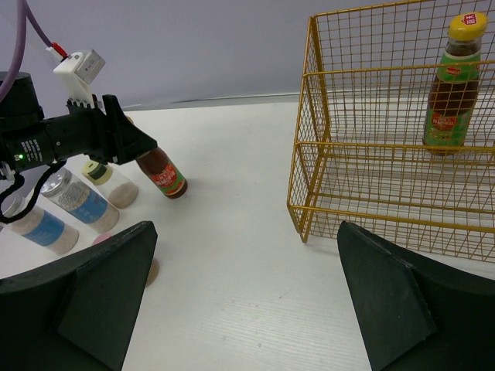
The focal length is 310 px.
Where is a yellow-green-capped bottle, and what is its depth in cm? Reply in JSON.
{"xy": [108, 182], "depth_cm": 58.7}
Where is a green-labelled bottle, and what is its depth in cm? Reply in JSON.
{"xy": [452, 85], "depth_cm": 34.0}
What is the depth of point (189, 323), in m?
0.446
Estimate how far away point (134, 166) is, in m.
0.702
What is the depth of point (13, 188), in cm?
36.9
